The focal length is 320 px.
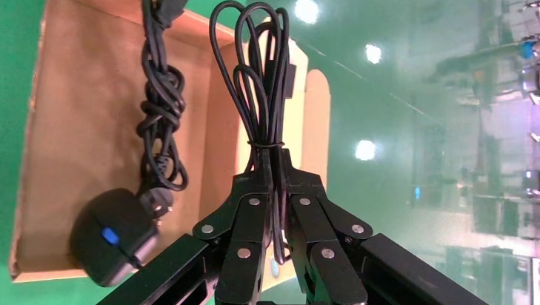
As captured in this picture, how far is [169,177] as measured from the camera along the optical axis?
1.063 feet

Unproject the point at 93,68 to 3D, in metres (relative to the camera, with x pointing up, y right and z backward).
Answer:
(0.077, -0.161, -0.287)

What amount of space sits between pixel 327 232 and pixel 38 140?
0.261 meters

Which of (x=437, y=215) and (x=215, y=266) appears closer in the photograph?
(x=215, y=266)

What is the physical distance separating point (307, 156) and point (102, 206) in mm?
306

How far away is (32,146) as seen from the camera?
0.824ft

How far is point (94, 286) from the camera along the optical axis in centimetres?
27.9

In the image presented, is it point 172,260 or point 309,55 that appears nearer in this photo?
point 172,260

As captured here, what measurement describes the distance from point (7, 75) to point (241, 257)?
0.268 meters

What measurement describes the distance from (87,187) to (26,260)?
0.072 m

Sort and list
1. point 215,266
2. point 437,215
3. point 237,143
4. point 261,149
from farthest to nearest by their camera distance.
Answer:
1. point 437,215
2. point 237,143
3. point 261,149
4. point 215,266

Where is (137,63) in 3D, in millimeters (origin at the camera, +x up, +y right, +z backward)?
(89, -132, -316)

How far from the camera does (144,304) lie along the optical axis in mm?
74

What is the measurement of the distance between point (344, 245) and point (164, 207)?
233 millimetres

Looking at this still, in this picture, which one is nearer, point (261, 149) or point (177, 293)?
point (177, 293)

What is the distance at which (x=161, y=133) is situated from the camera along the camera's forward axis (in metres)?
0.308

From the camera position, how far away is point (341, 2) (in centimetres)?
58.8

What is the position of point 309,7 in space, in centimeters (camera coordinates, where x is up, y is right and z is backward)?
(23.3, 6.2, -52.2)

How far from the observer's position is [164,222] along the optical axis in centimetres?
32.7

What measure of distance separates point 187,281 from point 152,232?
0.617ft

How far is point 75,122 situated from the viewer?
27.4cm

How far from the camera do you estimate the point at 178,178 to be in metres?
0.336

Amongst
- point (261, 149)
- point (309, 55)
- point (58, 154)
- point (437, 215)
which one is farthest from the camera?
point (437, 215)
